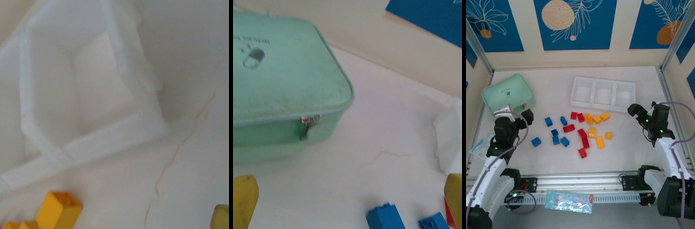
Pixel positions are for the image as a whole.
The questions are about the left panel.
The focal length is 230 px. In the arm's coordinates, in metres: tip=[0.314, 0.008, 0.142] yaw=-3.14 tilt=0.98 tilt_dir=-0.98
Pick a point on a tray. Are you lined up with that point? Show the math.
Tray: at (113, 132)
Spot straight below the gripper: (196, 209)
Error right in the image ~ -0.051 m
Error up in the image ~ 0.064 m
Image right, in the arm's axes = (cos(yaw), sin(yaw)) = (cos(-3.14), sin(-3.14)) = (-1.000, -0.002)
Image up, in the arm's axes = (-sin(yaw), cos(yaw)) = (0.002, -1.000)
Move = error right * image right + error up * image up = -0.051 * (-1.000, -0.002) + 0.064 * (0.002, -1.000) = (0.051, -0.064) m
Goal = tip + move = (0.314, 0.008) + (0.051, -0.064) = (0.365, -0.056) m
Length of the move = sqrt(0.051**2 + (-0.064)**2) = 0.082 m
Lined up (within 0.02 m)? 0.082 >= 0.02, so no
